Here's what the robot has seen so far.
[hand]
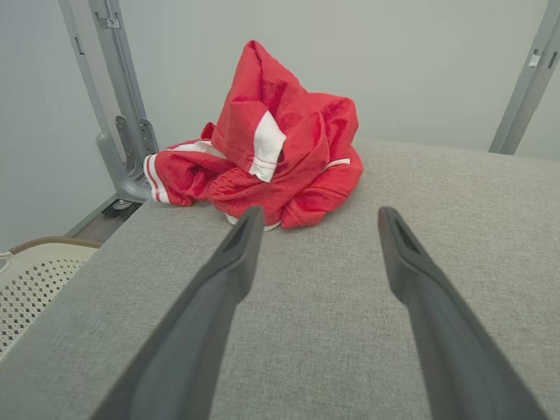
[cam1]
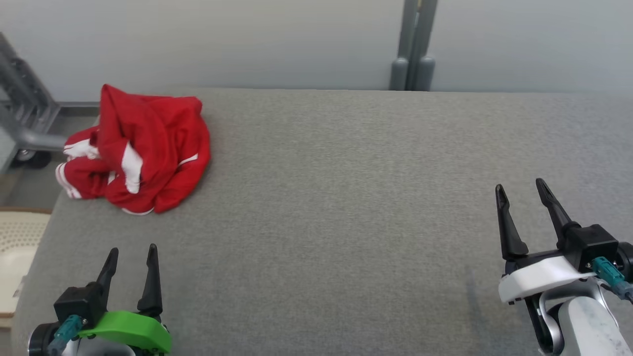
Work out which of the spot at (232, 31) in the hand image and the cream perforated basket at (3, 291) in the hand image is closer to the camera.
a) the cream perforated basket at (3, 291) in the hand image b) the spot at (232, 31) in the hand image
a) the cream perforated basket at (3, 291) in the hand image
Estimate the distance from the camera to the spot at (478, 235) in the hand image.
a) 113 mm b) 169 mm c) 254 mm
c) 254 mm
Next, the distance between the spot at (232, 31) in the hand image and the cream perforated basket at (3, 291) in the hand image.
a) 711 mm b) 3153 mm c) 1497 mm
a) 711 mm
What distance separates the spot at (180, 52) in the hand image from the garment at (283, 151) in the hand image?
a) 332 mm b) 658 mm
b) 658 mm
